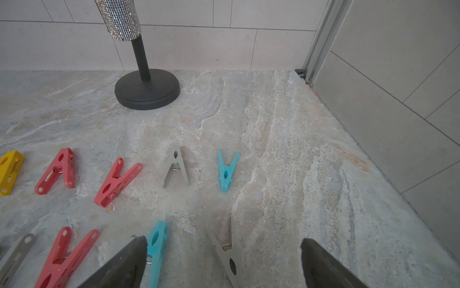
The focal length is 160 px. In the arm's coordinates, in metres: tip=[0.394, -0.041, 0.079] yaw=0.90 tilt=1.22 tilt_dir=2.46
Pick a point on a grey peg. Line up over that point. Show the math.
Grey peg: pixel (229, 252)
Going straight down, the gripper lands at: (221, 266)
Gap right in the picture ~ 0.006 m
Gap up in the picture ~ 0.010 m
Picture right, in the arm's axes = (cos(yaw), sin(yaw)) = (cos(0.90), sin(0.90)) = (0.622, 0.783)
Picture up, in the arm's axes = (-sin(yaw), cos(yaw)) = (-0.783, 0.622)
Move = gap right * picture right + gap up * picture up = 0.006 * (0.622, 0.783) + 0.010 * (-0.783, 0.622) = (-0.004, 0.011) m
Goal = tip + move = (0.394, -0.041) + (-0.004, 0.011) = (0.390, -0.030) m
Length of the move = sqrt((-0.004)**2 + 0.011**2) = 0.012 m
Lined up to begin with (within 0.02 m)? 0.012 < 0.02, so yes
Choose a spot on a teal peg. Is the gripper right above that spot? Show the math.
Teal peg: pixel (156, 246)
Going straight down, the gripper lands at: (221, 266)
Gap right in the picture ~ -0.057 m
Gap up in the picture ~ 0.012 m
Picture right, in the arm's axes = (cos(yaw), sin(yaw)) = (cos(0.90), sin(0.90)) = (0.622, 0.783)
Picture up, in the arm's axes = (-sin(yaw), cos(yaw)) = (-0.783, 0.622)
Move = gap right * picture right + gap up * picture up = -0.057 * (0.622, 0.783) + 0.012 * (-0.783, 0.622) = (-0.045, -0.037) m
Goal = tip + move = (0.394, -0.041) + (-0.045, -0.037) = (0.349, -0.078) m
Length of the move = sqrt((-0.045)**2 + (-0.037)**2) = 0.058 m
Lined up (within 0.02 m)? 0.058 >= 0.02, so no
